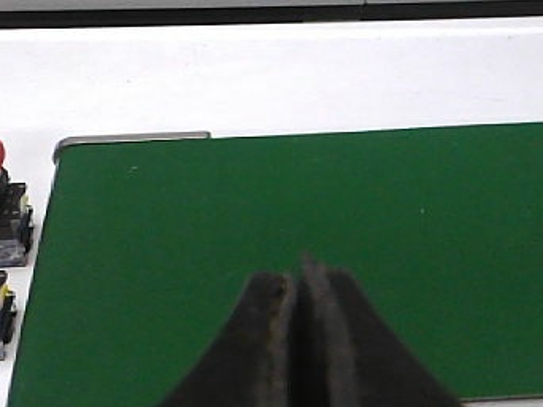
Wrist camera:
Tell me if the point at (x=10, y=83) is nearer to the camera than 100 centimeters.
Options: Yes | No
Yes
